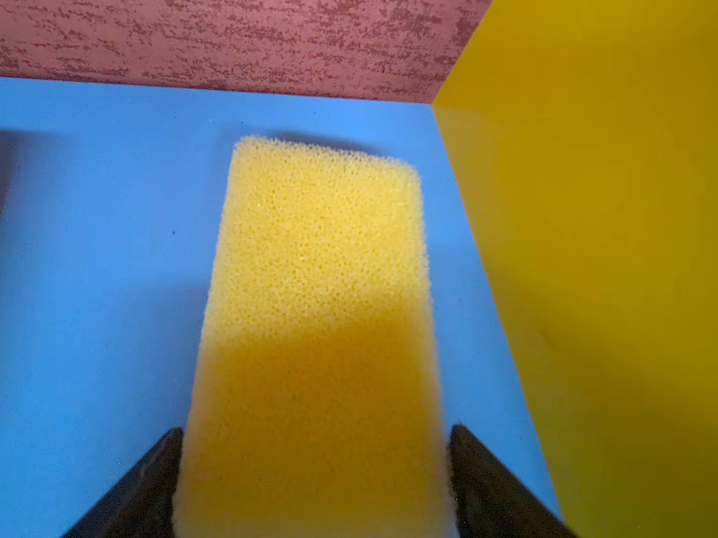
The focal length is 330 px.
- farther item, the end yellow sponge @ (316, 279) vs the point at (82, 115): the point at (82, 115)
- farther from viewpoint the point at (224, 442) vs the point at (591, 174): the point at (591, 174)
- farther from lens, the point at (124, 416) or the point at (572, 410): the point at (572, 410)
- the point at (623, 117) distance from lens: 10.2cm
